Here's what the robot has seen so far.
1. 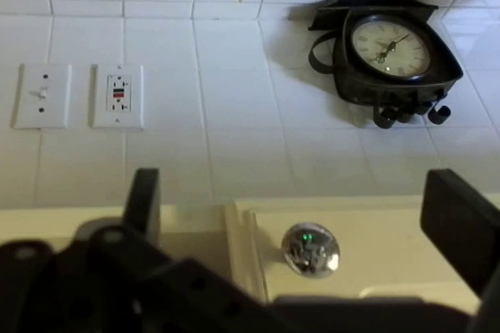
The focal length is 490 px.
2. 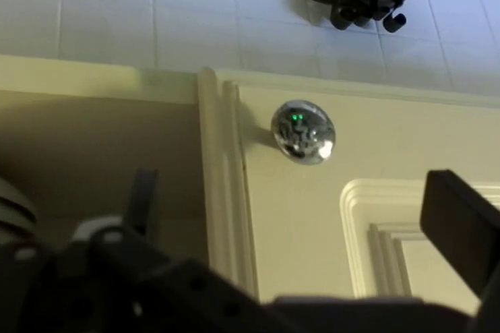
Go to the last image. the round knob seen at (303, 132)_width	29 mm.
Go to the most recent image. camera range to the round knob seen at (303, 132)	217 mm.
